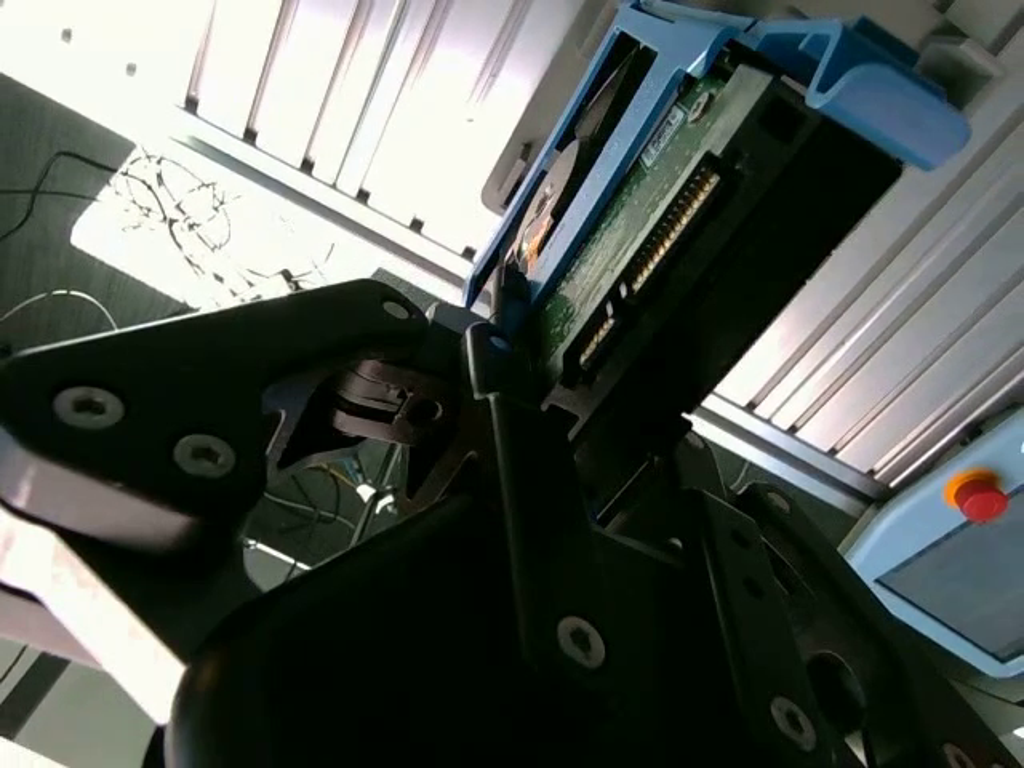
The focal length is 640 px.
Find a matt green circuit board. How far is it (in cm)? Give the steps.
Pixel: (706, 119)
Endpoints: (547, 369), (743, 65)
Apparent size = √((743 − 547)² + (369 − 65)²) = 362 px
Real size ≈ 6.4 cm
Distance from the camera = focal length × real size / apparent size = 640 × 6.4 / 362 = 11.3 cm
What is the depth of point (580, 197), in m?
0.155
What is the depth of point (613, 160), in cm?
14.3
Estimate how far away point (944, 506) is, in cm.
46.4
